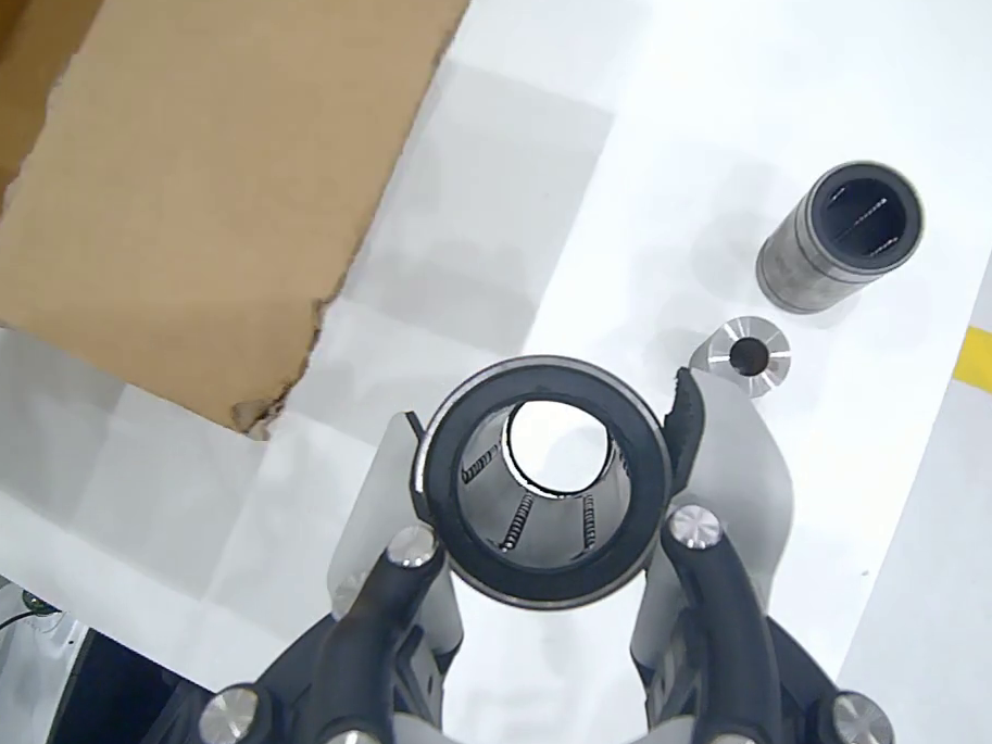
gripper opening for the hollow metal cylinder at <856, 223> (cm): 4.6
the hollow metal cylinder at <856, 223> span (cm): 8.1
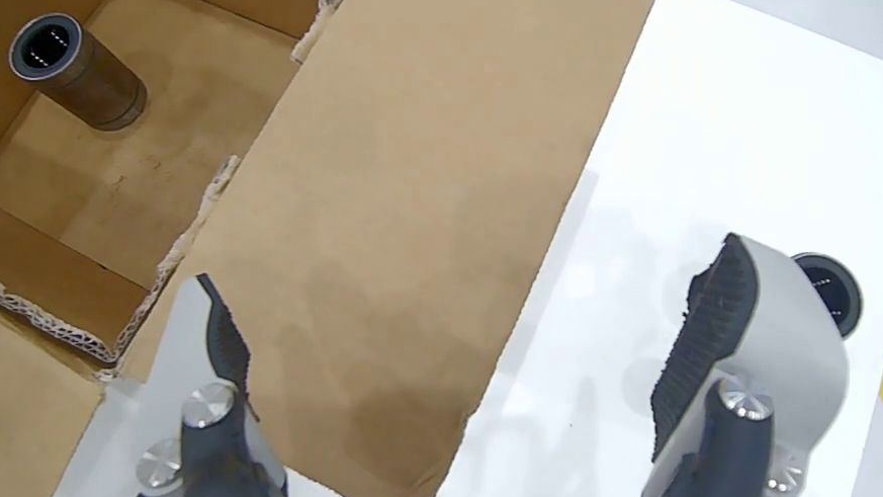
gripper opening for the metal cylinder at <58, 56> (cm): 4.9
